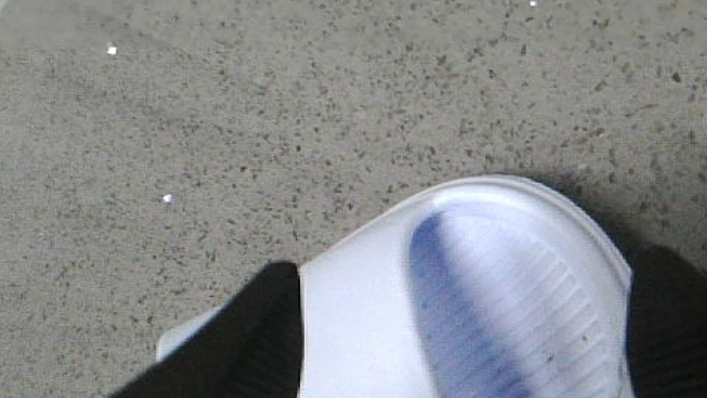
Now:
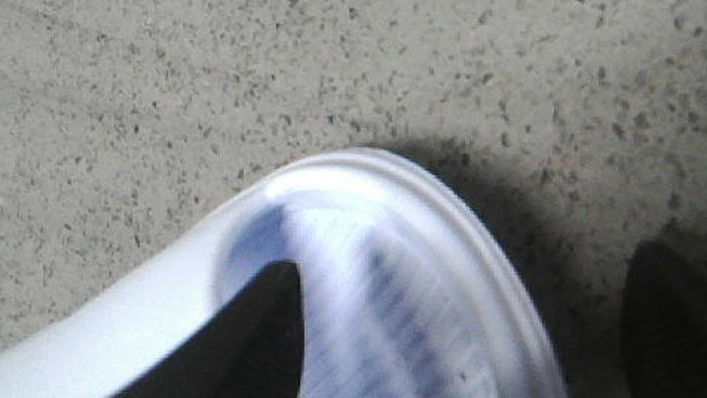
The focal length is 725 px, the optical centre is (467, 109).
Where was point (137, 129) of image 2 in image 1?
[299, 148]
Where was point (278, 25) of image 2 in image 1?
[427, 78]
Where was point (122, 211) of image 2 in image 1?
[283, 212]
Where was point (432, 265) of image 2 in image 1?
[566, 257]
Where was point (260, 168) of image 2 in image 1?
[407, 185]
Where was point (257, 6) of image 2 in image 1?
[410, 61]
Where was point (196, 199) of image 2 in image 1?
[350, 206]
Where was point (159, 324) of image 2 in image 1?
[362, 284]
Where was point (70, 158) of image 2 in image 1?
[236, 167]
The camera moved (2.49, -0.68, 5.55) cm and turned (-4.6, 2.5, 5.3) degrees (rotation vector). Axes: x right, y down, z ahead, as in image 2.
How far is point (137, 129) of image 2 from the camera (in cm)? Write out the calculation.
Match in image 1: (299, 148)
Lens distortion: small
With the camera's turn undone = (299, 148) rotated by (4.6, -2.5, -5.3) degrees = (267, 107)
Disparity in x = 267 - 137 = 130 px
Pixels from centre = 267 - 467 = -200 px
Depth = (focal length × move right - pixels from centre × move ahead) / disparity = (725 × 2.49 - (-200) × 5.55) / 130 = (1805.25 - (-1110)) / 130 = 2915.25 / 130 = 22.4 cm
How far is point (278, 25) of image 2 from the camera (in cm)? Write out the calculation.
Match in image 1: (427, 78)
Lens distortion: small
With the camera's turn undone = (427, 78) rotated by (4.6, -2.5, -5.3) degrees = (389, 25)
Disparity in x = 389 - 278 = 111 px
Pixels from centre = 389 - 467 = -78 px
Depth = (focal length × move right - pixels from centre × move ahead) / disparity = (725 × 2.49 - (-78) × 5.55) / 111 = (1805.25 - (-432.9)) / 111 = 2238.15 / 111 = 20.2 cm
